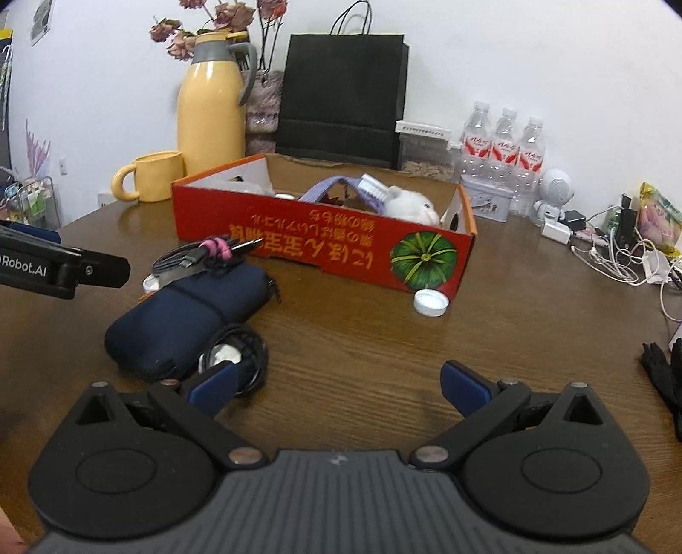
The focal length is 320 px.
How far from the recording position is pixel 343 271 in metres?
0.305

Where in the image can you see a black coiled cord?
[239, 358]

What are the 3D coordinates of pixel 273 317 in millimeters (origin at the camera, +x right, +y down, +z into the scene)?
(-53, 25, 247)

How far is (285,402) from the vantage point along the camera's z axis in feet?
0.591

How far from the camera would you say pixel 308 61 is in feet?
1.740

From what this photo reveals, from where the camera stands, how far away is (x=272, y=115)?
0.608 metres

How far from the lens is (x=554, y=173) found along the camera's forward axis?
52.5 centimetres

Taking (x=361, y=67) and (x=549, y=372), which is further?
(x=361, y=67)

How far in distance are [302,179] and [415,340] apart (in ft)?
1.187

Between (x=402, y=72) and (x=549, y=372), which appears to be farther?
(x=402, y=72)

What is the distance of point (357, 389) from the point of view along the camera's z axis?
0.195 meters

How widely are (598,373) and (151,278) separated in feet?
1.379

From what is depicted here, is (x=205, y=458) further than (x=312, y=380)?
No

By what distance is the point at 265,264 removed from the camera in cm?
31.7

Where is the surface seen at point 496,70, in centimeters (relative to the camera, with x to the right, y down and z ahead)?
(33.4, -46.2, 50.5)

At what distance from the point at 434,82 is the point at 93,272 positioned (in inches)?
27.61

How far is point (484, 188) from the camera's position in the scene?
52.6 centimetres

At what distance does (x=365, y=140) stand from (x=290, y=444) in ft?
1.844
